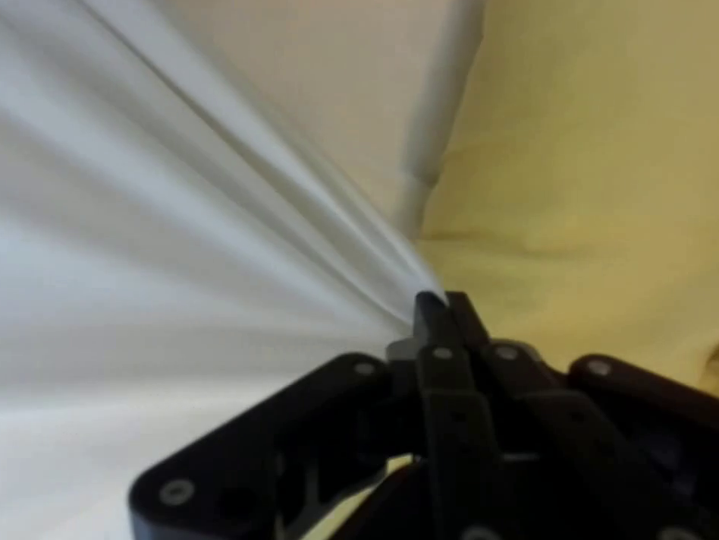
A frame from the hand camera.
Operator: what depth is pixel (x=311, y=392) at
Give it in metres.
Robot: 0.111 m or so.
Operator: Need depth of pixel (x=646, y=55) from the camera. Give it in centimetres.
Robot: 26.7 cm or so.
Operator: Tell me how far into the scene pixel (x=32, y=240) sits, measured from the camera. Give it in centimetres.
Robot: It's roughly 27.4 cm from the lens.
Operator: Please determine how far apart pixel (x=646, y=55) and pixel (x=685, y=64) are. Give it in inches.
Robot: It's about 0.8 in.
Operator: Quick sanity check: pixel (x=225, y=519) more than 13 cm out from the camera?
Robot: No
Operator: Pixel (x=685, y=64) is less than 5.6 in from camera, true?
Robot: No
